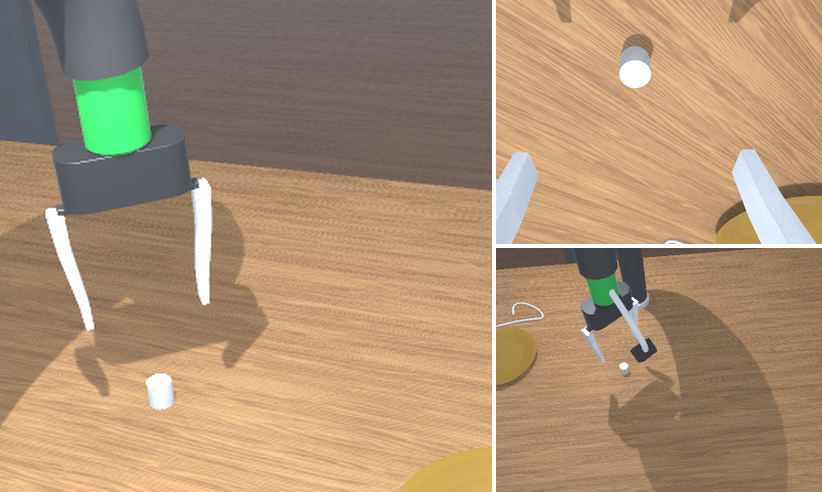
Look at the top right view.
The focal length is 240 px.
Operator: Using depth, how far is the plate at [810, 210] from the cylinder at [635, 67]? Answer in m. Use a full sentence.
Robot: Measured in 3D, the distance from the plate at [810, 210] to the cylinder at [635, 67] is 0.40m.
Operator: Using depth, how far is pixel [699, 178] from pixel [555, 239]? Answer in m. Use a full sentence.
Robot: Measured in 3D, the distance from pixel [699, 178] to pixel [555, 239] is 0.29m.
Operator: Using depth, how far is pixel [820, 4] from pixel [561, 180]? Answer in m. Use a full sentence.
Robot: Measured in 3D, the distance from pixel [820, 4] to pixel [561, 180] is 0.34m.
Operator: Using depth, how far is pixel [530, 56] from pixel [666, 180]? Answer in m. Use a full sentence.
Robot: Measured in 3D, the distance from pixel [530, 56] to pixel [666, 180] is 0.23m.
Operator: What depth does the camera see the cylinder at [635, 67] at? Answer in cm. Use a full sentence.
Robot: Along the camera's viewing axis, the cylinder at [635, 67] is 19cm out.
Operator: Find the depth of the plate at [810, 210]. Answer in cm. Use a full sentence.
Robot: In camera coordinates, the plate at [810, 210] has a depth of 42cm.
